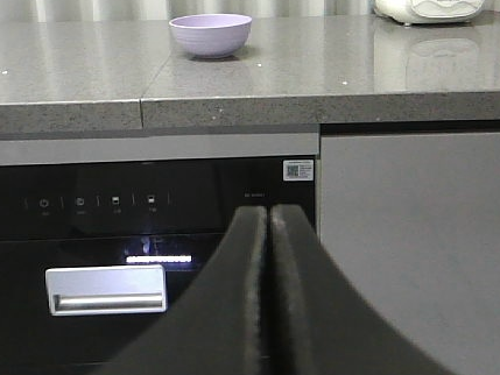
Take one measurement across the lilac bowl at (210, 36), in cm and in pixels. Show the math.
Physical size ≈ 11.6 cm
Endpoints: (174, 36), (247, 36)
Size in the image = 247 - 174 = 73 px
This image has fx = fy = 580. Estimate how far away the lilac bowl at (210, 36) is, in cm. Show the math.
Distance from the camera = focal length * physical size / size in the image = 580 * 11.6 / 73 = 92.2 cm
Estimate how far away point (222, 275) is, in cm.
8.8
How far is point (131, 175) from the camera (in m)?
0.775
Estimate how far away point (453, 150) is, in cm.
76.8
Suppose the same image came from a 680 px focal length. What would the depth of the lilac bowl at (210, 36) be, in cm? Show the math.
Distance from the camera = focal length * physical size / size in the image = 680 * 11.6 / 73 = 108.1 cm
